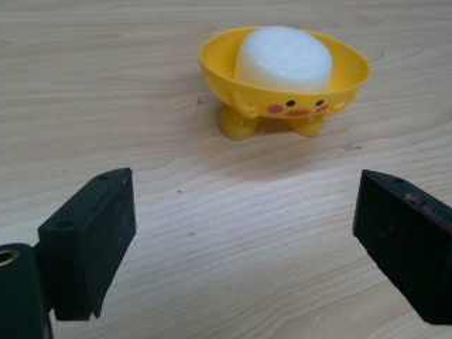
Input: Would a ruler show the white ball at (284, 62) as wider than 3 centimetres?
A. No
B. Yes
Output: B
Input: how far away is the yellow bowl at (249, 100) from the white ball at (284, 62)
A. 3.4 centimetres
B. 4.9 centimetres
Output: A
Input: Find the distance between the white ball at (284, 62) and the camera.
A. 31.4 centimetres
B. 19.8 centimetres
Output: B
